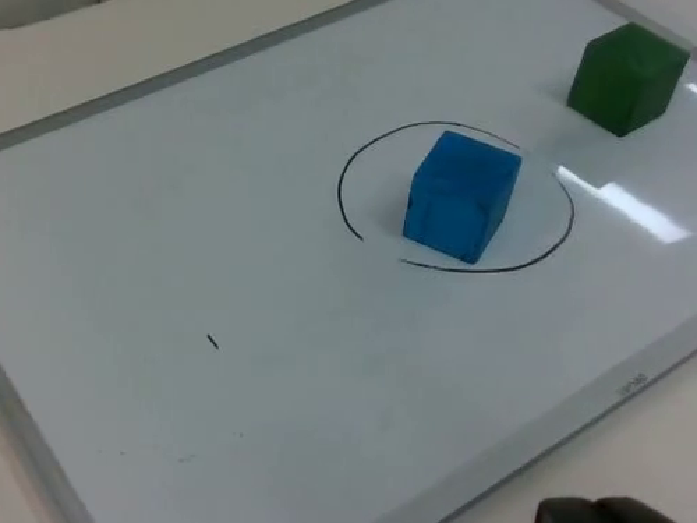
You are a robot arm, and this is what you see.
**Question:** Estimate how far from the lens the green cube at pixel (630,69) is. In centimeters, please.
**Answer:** 56.3 cm

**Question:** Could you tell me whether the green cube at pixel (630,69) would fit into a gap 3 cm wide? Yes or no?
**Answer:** no

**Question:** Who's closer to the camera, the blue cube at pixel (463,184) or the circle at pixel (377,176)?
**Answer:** the blue cube

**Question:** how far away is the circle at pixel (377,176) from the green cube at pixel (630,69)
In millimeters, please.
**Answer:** 177 mm

